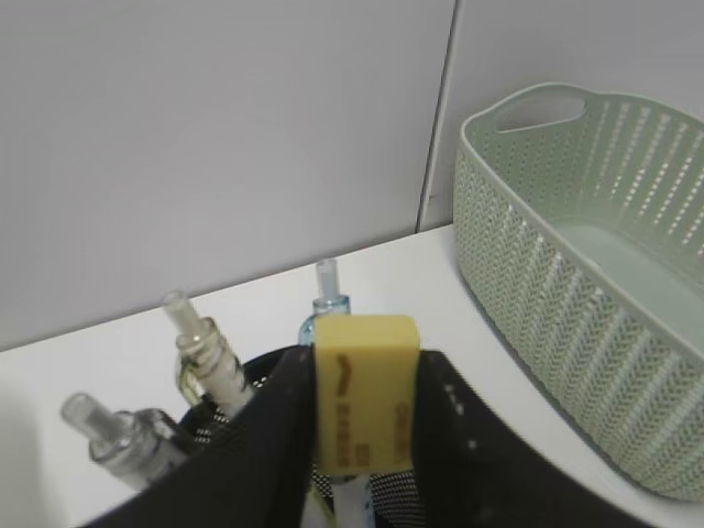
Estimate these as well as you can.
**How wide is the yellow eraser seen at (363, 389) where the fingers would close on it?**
The yellow eraser seen at (363, 389): about 0.8in.

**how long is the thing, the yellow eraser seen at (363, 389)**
Looks like 1.3in.

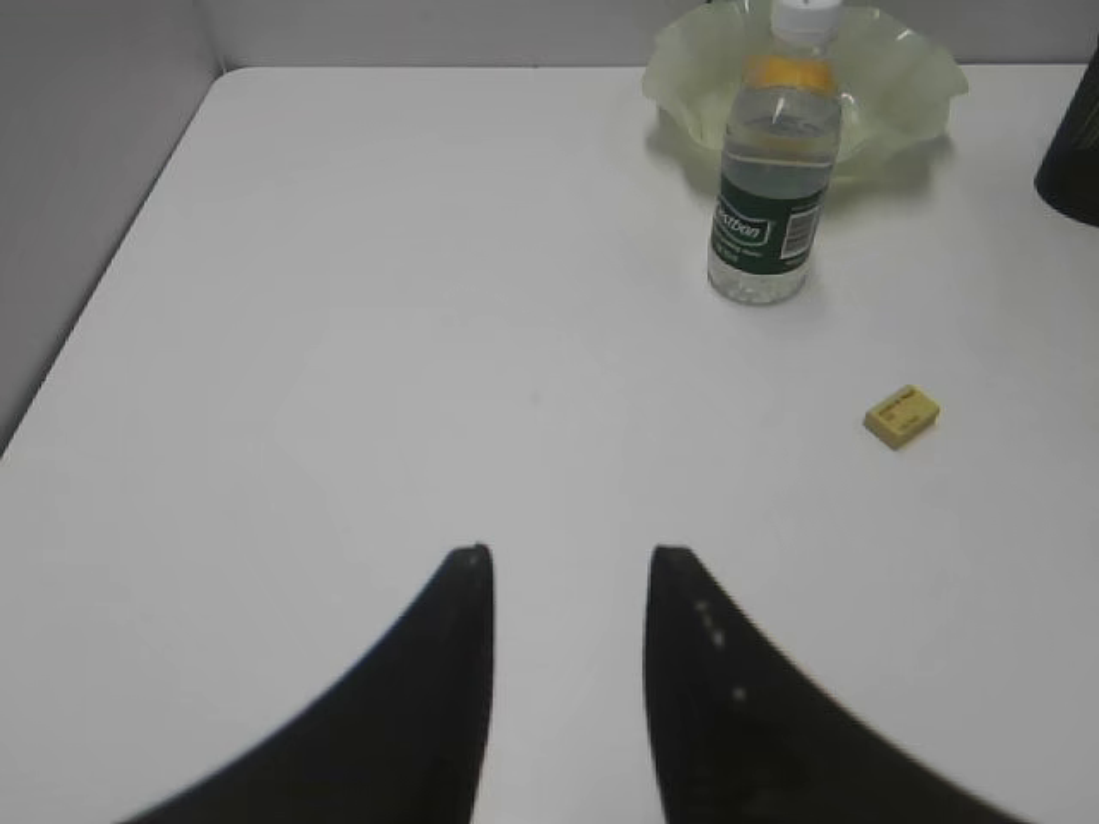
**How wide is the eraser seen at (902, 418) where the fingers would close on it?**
The eraser seen at (902, 418): about 1.0in.

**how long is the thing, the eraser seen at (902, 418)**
Looks like 1.4in.

